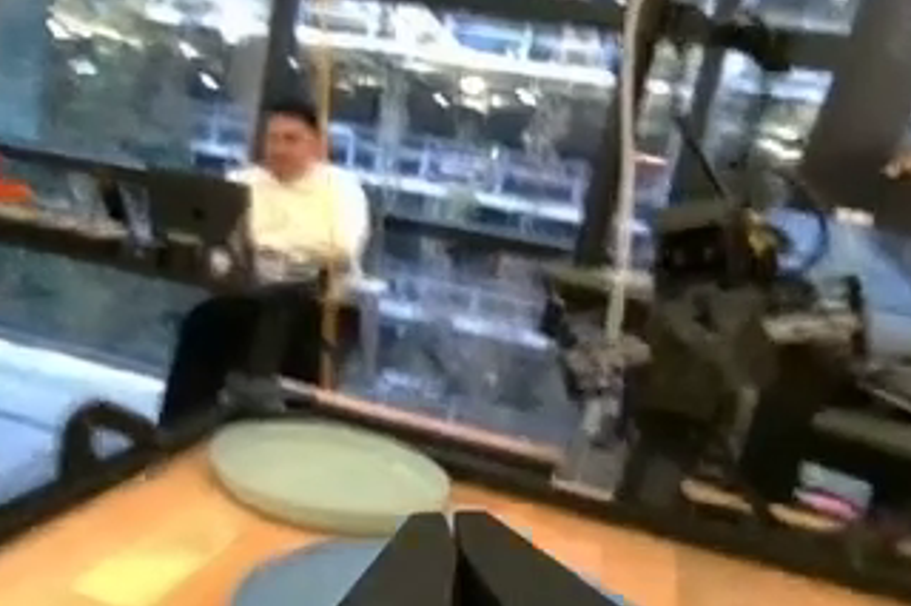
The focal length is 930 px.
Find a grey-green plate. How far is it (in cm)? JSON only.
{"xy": [334, 479], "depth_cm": 70.5}
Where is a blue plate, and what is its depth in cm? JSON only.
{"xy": [288, 593], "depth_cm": 50.0}
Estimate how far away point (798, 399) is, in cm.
101.9
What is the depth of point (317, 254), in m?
2.333
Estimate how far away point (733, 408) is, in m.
0.713
